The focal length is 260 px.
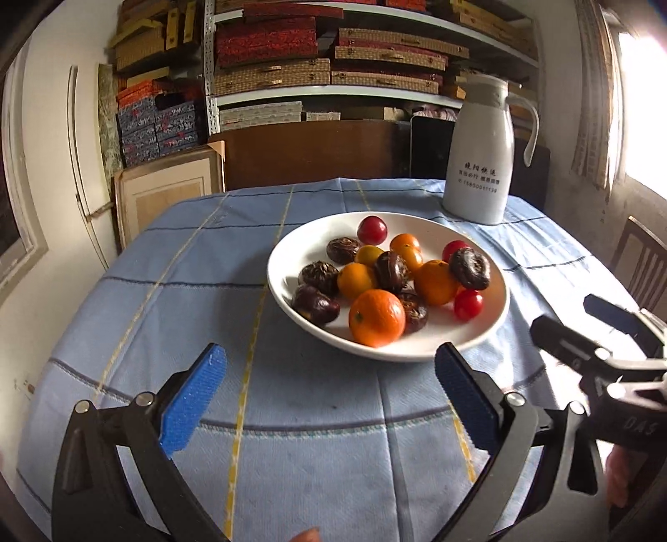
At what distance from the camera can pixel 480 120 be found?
0.34 meters

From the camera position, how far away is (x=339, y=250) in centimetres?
29.4

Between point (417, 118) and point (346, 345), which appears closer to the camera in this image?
point (346, 345)

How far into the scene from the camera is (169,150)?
101.5 centimetres

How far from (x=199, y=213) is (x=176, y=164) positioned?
0.75 metres

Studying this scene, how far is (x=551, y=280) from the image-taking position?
27.6 centimetres

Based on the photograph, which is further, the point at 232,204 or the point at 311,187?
the point at 311,187

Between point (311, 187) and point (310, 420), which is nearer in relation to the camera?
point (310, 420)

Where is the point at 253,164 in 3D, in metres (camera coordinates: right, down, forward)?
(-0.351, -0.503, 1.056)

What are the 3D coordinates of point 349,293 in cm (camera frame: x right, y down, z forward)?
(1.6, 1.6, 22.3)

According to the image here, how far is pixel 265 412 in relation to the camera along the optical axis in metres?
0.16

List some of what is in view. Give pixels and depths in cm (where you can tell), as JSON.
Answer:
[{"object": "wooden chair", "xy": [642, 267]}, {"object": "white thermos jug", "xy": [480, 150], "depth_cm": 36.6}, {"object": "white plate", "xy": [292, 254], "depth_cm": 29.0}, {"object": "big orange", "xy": [376, 318], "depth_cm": 17.2}]

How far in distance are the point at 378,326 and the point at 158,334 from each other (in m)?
0.22

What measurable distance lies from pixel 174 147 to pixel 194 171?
25.8 cm

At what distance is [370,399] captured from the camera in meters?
0.17

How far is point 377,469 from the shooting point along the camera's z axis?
127 millimetres

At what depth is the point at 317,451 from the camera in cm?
14.0

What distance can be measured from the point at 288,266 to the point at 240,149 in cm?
99.9
